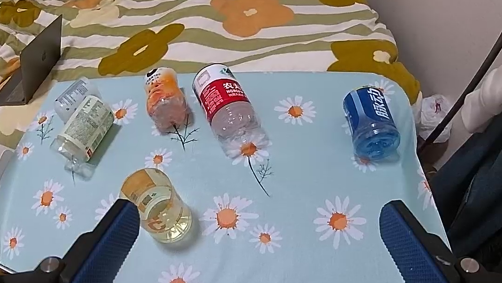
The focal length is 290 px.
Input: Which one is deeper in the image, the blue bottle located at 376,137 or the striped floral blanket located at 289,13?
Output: The striped floral blanket
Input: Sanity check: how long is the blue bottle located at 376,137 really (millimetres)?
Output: About 103 millimetres
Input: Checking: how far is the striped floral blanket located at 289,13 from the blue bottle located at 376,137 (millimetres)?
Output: About 729 millimetres
